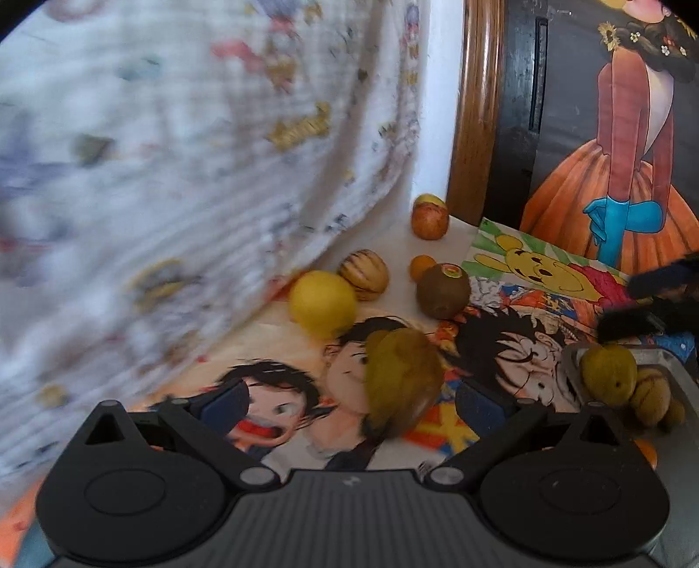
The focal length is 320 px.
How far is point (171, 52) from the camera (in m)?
0.094
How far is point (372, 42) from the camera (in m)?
0.266
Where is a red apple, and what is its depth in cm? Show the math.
Location: (430, 218)
Edge pixels: (410, 217), (449, 217)
Span in the image = 449 − 410 = 39 px
True span ≈ 6.1 cm
Depth = focal length × true span ÷ span in the image = 320 × 6.1 ÷ 39 = 50.1 cm
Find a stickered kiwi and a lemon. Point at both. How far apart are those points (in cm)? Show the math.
Stickered kiwi: pixel (444, 290), depth ≈ 29.3 cm
Lemon: pixel (323, 303), depth ≈ 25.1 cm
Difference in the image plane ≈ 10.8 cm
Depth difference = 29.3 − 25.1 = 4.2 cm
Distance = √(difference in the image plane² + depth difference²) = √(10.8² + 4.2²) = 11.6 cm
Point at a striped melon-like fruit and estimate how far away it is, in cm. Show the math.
Location: (365, 272)
Edge pixels: (350, 254), (382, 294)
Span in the image = √((382 − 350)² + (294 − 254)²) = 51 px
True span ≈ 5.1 cm
Depth = focal length × true span ÷ span in the image = 320 × 5.1 ÷ 51 = 32.0 cm
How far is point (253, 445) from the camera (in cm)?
17.7
